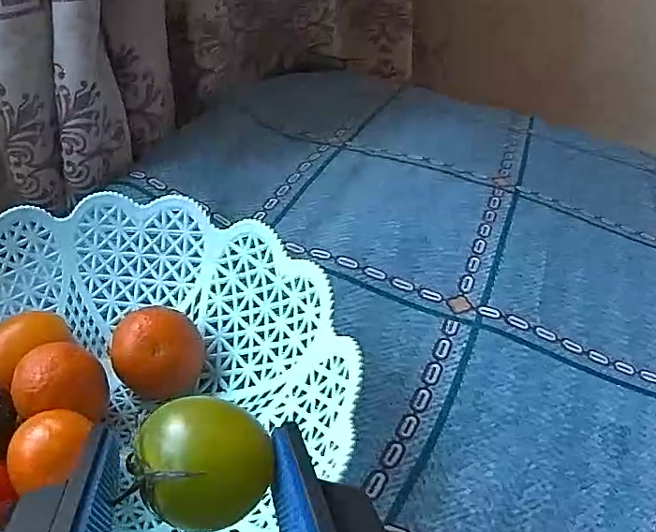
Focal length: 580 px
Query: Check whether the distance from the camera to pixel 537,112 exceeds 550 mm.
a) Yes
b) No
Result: a
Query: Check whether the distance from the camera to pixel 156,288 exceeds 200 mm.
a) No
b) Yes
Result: b
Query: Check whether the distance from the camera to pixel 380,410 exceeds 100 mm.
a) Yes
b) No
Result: a
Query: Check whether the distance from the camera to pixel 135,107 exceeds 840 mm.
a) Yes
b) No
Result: b
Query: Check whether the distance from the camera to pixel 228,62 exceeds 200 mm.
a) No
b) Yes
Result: b
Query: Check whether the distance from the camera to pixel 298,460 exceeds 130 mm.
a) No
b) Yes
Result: a
